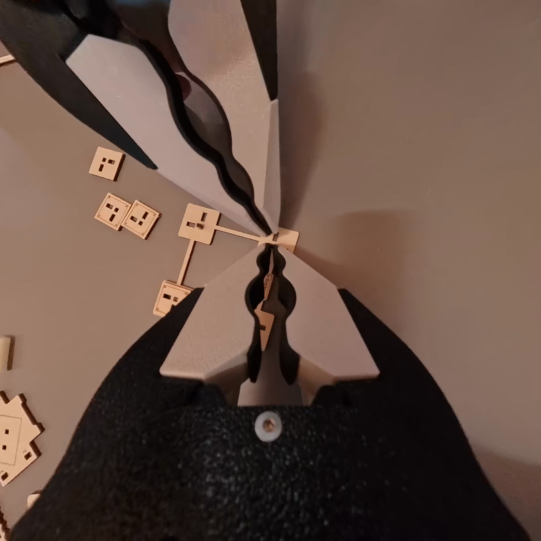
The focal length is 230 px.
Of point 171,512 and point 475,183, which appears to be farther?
point 475,183

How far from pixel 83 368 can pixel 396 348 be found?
0.208 m

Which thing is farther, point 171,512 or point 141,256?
point 141,256

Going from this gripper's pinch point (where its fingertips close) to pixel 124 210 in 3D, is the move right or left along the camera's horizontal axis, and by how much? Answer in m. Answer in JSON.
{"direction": "left", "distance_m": 0.111}

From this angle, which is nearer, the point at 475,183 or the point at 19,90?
the point at 475,183

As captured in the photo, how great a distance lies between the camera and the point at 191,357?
69mm

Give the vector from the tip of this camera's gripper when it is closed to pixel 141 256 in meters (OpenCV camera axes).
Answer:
(-0.097, 0.004, 0.018)

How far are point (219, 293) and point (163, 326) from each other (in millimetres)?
24

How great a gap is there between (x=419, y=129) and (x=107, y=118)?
0.185 metres

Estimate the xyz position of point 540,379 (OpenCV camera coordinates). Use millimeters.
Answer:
(163, 66, 137)

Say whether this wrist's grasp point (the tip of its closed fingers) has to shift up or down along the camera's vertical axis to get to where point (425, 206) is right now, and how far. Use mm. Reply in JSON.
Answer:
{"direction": "up", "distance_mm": 29}

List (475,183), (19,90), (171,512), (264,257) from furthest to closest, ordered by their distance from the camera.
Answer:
(19,90) > (475,183) > (264,257) > (171,512)

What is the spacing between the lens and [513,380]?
0.454 feet

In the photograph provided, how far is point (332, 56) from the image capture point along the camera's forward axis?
168mm

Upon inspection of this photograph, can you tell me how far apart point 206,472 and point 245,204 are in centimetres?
10.0

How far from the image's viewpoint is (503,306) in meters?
0.142

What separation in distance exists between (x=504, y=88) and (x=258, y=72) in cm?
18.5

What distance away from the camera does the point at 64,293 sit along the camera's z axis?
0.573 ft

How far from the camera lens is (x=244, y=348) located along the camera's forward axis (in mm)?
72

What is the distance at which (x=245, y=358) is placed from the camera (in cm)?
6.9

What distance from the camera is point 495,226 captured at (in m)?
0.147

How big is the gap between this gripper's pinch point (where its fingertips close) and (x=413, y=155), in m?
0.118

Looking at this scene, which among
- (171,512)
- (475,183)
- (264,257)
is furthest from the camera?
(475,183)

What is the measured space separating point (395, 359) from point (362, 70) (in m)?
0.199

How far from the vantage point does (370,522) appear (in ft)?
0.125

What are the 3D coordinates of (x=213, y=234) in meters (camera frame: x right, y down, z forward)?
(-0.042, -0.026, 0.165)

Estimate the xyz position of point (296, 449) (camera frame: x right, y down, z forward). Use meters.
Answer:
(0.005, 0.037, 0.047)
